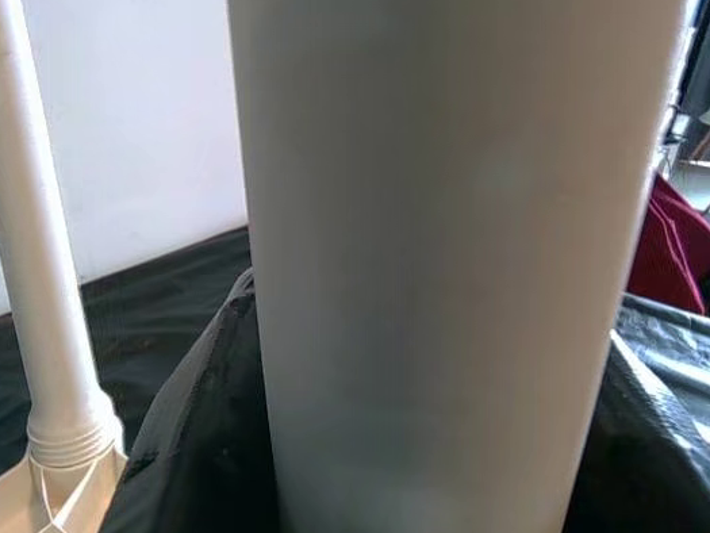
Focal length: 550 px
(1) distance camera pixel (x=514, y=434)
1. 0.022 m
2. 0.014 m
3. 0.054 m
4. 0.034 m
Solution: 3
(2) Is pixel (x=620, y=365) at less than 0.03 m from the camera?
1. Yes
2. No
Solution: 2
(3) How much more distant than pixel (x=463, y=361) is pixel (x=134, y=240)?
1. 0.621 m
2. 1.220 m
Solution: 1
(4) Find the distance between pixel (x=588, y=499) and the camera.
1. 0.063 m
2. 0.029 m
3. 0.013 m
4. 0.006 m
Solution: 1
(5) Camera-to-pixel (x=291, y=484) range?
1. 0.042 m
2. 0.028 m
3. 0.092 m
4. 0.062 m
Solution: 4
